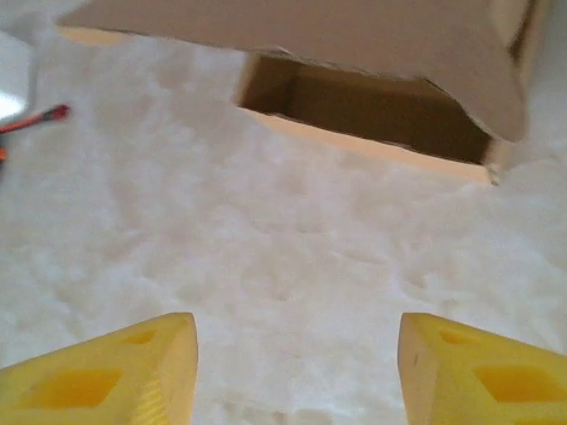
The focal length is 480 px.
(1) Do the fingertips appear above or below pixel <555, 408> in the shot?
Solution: Above.
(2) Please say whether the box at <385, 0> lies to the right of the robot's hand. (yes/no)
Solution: Yes.
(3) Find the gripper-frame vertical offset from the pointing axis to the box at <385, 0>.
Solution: 2.1 inches up.
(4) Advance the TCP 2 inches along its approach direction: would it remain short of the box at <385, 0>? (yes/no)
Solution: Yes.
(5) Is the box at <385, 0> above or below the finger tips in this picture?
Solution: Above.
